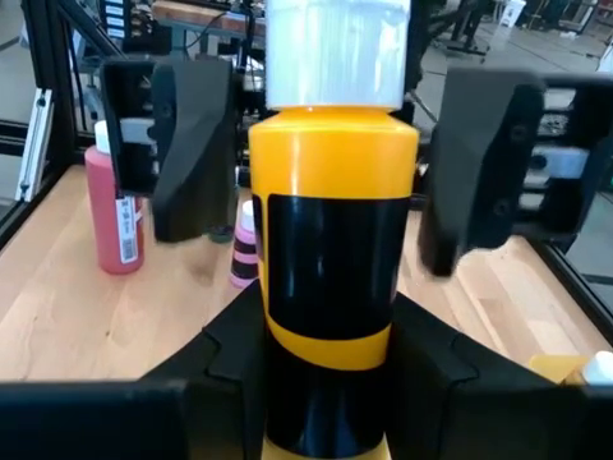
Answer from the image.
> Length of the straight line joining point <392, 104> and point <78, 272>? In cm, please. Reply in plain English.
~44.6 cm
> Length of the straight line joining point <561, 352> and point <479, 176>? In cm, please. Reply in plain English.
~49.1 cm
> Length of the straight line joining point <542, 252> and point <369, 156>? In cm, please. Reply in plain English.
~67.3 cm
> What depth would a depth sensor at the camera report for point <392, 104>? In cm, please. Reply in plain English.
Its depth is about 7.5 cm.
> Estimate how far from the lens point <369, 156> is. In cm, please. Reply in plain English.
That's 7.0 cm.
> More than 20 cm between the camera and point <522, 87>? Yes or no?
No
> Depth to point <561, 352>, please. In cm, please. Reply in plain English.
About 49.0 cm.
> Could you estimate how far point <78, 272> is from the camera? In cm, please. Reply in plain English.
Depth: 43.0 cm.
